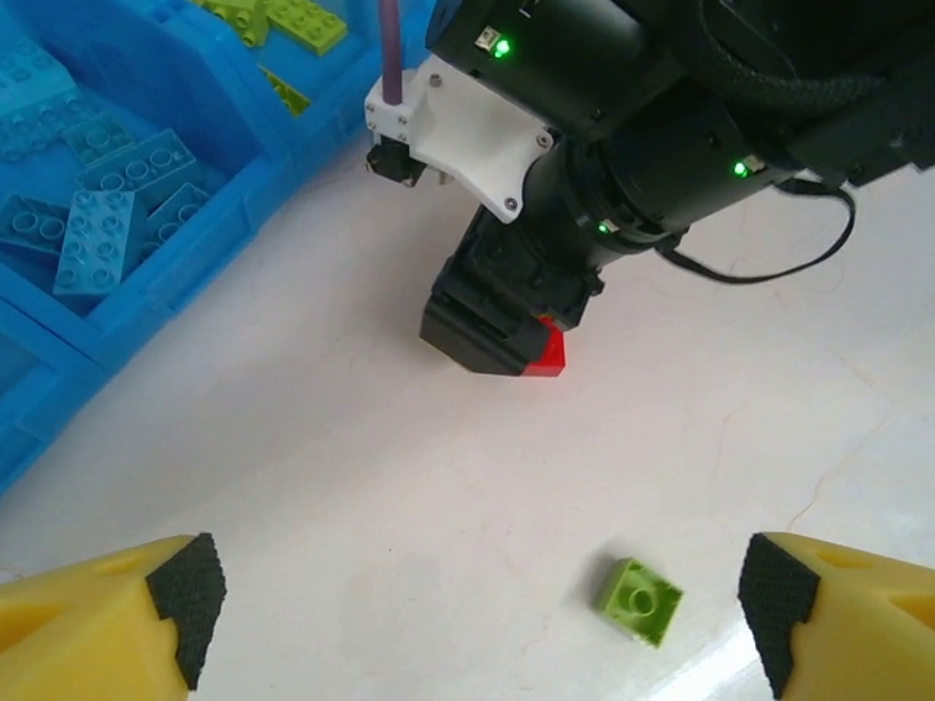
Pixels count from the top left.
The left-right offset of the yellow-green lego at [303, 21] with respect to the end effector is 0.126 meters to the left.
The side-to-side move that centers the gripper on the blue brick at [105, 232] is 0.197 meters to the left.
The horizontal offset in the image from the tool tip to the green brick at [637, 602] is 0.084 meters to the right.
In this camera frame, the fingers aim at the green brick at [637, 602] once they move down.
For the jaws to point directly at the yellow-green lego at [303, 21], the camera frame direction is up.
